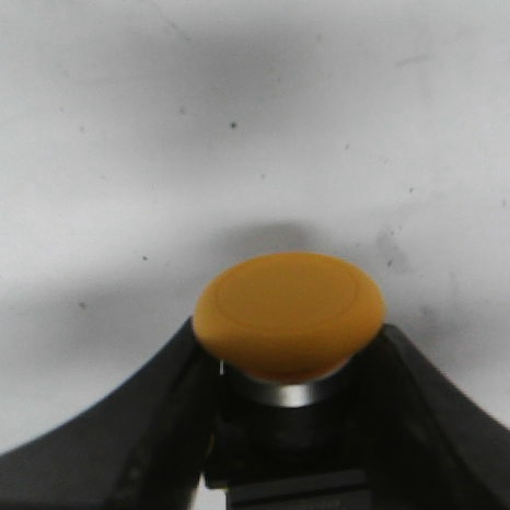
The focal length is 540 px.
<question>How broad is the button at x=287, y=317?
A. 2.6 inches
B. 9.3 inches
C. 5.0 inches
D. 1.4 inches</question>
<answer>D.</answer>
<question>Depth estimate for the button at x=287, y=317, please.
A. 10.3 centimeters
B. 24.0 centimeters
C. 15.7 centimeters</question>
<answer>A.</answer>
